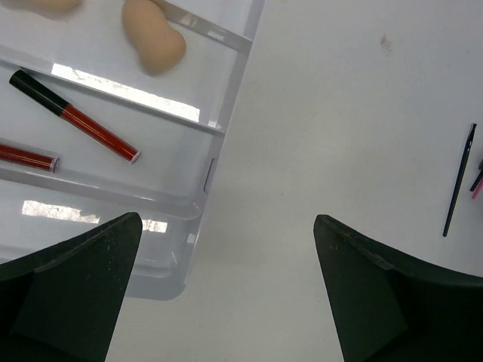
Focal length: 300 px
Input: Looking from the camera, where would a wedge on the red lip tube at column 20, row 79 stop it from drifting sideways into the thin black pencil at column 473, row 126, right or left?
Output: Right.
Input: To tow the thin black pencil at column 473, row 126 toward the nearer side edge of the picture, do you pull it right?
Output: Yes.
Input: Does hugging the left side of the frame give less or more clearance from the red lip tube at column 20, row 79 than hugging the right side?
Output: Less.
